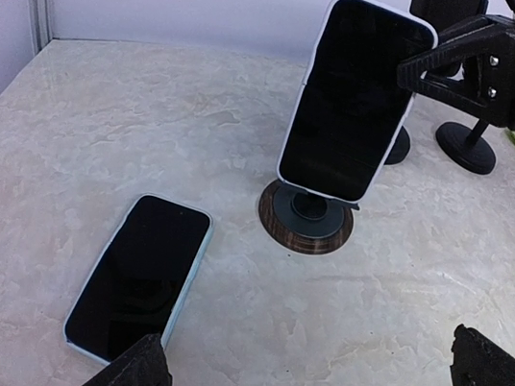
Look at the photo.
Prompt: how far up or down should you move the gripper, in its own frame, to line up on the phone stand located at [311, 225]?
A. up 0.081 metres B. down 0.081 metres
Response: B. down 0.081 metres

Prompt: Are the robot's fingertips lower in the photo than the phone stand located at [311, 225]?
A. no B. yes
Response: B. yes

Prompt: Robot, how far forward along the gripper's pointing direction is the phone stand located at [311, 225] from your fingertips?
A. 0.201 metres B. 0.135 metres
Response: A. 0.201 metres

